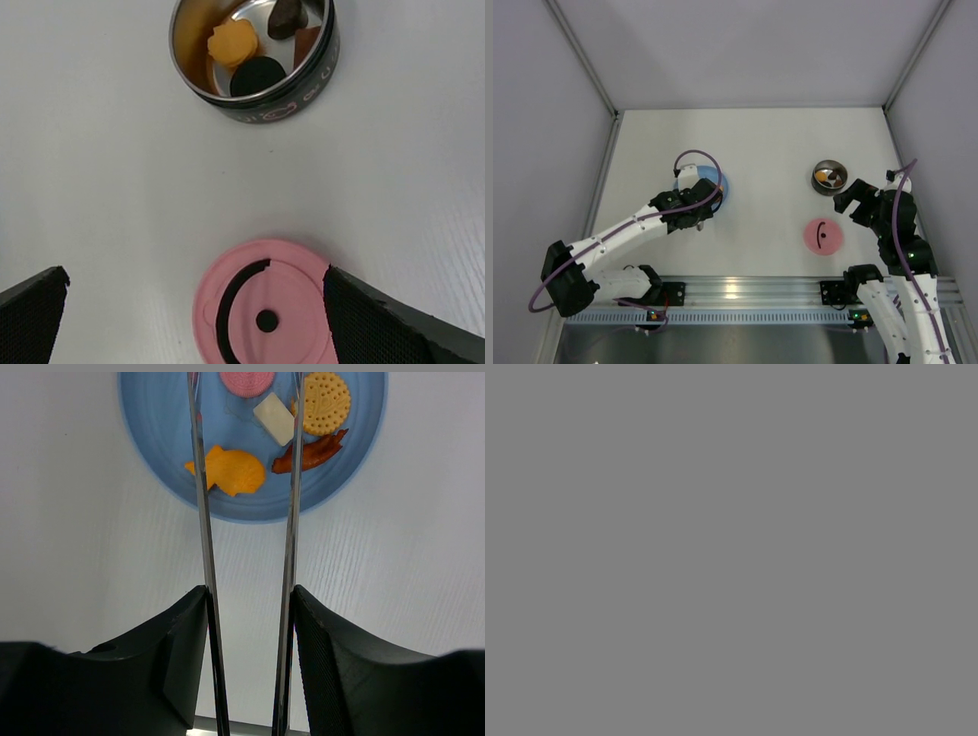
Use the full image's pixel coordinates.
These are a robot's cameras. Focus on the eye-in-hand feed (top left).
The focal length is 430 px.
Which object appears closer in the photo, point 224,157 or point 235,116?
point 235,116

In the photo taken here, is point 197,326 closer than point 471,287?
No

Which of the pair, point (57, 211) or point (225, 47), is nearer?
point (225, 47)

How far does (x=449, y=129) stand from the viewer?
1.020ft

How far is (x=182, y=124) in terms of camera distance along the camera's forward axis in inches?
15.10

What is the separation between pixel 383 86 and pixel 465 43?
0.058 meters

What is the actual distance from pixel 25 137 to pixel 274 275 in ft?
1.034

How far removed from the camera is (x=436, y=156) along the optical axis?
1.018 feet

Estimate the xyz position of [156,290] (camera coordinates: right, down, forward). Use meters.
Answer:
(-0.075, 0.095, 0.364)

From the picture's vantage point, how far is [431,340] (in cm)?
8.7

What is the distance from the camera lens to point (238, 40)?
35.1cm

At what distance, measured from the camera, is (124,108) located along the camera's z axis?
40.9 cm

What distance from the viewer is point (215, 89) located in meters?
0.360

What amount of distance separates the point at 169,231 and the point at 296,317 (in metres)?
0.133

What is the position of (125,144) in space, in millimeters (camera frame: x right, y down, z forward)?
(-111, -35, 401)

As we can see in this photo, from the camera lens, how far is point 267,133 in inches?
13.98

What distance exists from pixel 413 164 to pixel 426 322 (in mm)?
233
